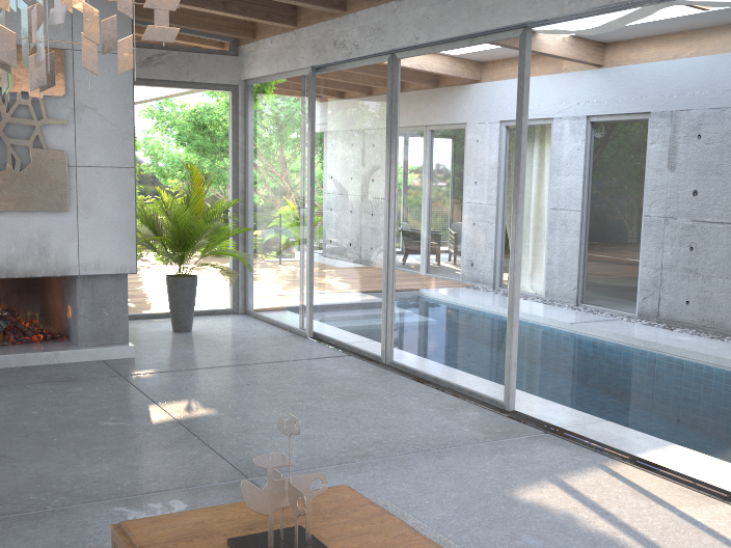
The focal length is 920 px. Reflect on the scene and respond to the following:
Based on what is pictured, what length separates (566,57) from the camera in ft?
37.4

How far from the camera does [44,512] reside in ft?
15.1

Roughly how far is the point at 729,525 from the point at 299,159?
613cm

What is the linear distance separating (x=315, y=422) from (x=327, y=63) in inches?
157

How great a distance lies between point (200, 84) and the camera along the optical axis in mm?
10602

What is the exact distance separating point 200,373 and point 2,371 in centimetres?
165

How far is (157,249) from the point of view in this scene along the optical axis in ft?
32.6

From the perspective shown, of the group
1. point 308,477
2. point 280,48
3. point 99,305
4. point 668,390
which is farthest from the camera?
point 280,48

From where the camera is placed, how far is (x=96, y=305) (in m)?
8.33

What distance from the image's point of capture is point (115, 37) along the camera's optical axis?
2681 millimetres

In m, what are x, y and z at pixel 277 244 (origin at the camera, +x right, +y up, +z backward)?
(-0.96, 0.32, -10.18)

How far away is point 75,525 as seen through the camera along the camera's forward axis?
4.43m

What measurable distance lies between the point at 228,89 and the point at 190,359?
12.3ft

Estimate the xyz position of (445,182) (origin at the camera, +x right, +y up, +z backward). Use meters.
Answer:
(0.64, 0.73, -7.35)

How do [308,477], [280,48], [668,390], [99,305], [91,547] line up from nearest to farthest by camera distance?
[308,477], [91,547], [668,390], [99,305], [280,48]

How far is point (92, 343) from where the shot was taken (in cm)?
835

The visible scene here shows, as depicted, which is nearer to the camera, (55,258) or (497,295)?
(497,295)

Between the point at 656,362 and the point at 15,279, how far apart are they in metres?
6.67

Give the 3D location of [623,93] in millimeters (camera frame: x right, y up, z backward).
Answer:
(3154, 2198, -11294)

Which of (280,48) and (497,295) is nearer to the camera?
(497,295)

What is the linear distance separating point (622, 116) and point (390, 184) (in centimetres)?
453

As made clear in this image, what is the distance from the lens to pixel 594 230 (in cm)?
1190

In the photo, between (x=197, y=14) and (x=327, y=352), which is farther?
(x=197, y=14)
